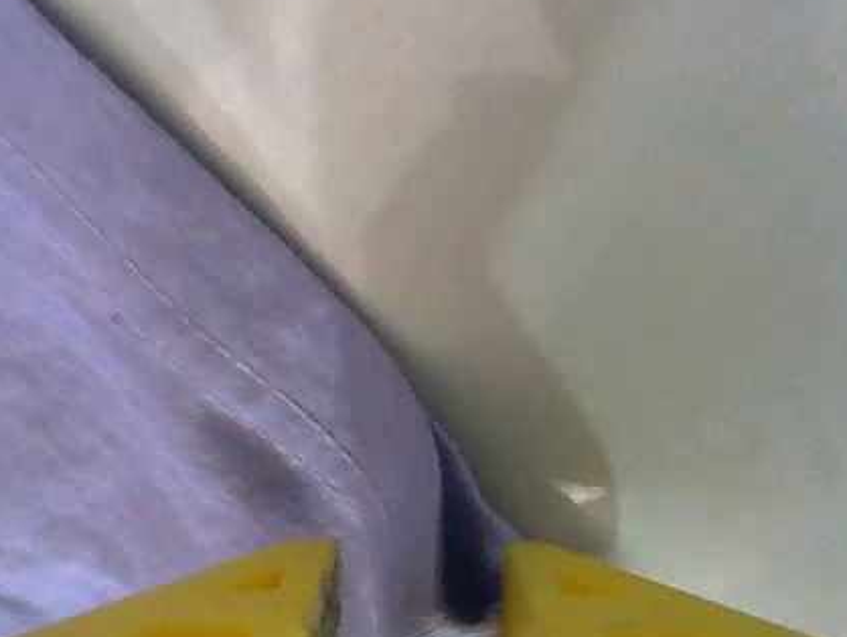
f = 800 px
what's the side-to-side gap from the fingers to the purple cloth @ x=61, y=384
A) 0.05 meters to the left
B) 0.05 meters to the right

A

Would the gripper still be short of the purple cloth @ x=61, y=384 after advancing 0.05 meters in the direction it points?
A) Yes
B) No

B

